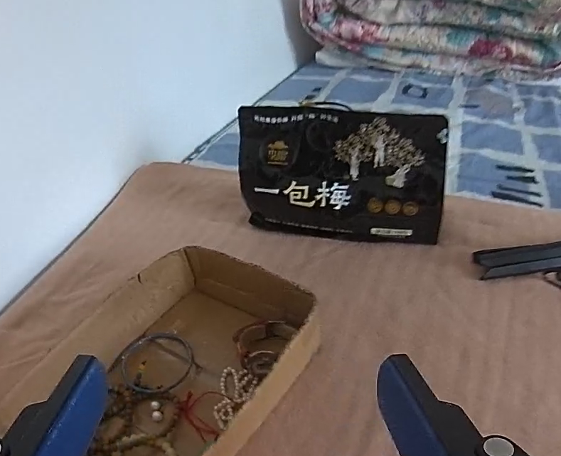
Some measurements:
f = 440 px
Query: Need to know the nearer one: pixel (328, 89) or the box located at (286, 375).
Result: the box located at (286, 375)
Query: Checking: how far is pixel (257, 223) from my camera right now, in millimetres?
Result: about 539 millimetres
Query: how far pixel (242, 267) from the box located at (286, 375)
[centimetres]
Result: about 11.4 centimetres
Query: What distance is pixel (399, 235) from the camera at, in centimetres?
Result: about 48.2 centimetres
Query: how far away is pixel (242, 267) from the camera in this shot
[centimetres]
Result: about 40.3 centimetres
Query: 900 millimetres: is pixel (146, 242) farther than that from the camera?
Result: no
